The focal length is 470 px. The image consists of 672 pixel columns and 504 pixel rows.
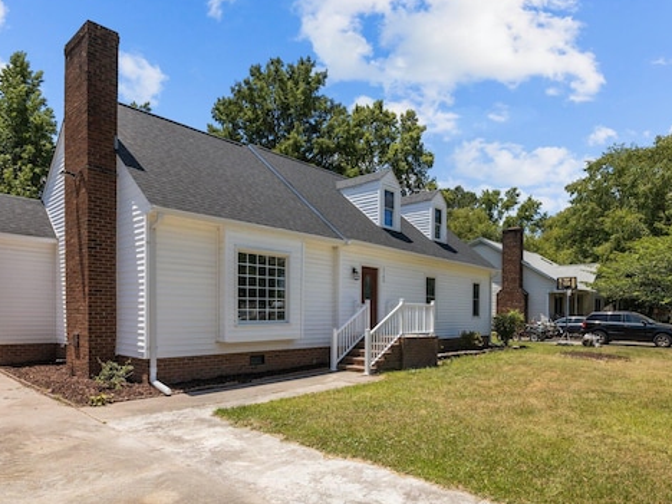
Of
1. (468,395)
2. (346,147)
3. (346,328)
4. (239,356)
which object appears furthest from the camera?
(346,147)

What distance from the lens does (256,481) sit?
451 cm

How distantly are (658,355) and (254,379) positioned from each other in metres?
15.2

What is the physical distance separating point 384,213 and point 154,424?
37.5 ft

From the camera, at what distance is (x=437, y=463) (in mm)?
4932

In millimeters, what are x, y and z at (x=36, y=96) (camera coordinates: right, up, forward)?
(-16627, 8606, 26363)

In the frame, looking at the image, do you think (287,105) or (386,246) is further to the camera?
(287,105)

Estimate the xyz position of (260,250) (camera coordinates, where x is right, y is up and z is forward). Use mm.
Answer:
(-1733, 30, 10766)

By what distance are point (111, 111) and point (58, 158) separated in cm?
364

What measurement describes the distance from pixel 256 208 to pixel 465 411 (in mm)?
6781

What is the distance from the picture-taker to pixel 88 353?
30.9 feet

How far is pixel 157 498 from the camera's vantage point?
408 centimetres

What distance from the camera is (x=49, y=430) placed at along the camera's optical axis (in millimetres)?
6295

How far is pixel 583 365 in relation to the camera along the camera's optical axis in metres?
13.7

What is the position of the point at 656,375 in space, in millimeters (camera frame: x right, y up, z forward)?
(8310, -3198, 11875)

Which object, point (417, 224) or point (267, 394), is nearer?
point (267, 394)

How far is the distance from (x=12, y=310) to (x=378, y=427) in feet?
34.2

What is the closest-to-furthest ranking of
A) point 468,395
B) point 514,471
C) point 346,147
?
point 514,471
point 468,395
point 346,147

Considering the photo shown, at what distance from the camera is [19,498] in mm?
4080

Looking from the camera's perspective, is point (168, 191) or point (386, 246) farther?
point (386, 246)

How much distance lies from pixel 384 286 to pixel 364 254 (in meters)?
1.46

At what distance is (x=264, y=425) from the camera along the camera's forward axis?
21.4 ft

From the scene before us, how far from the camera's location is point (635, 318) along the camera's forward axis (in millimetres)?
22043
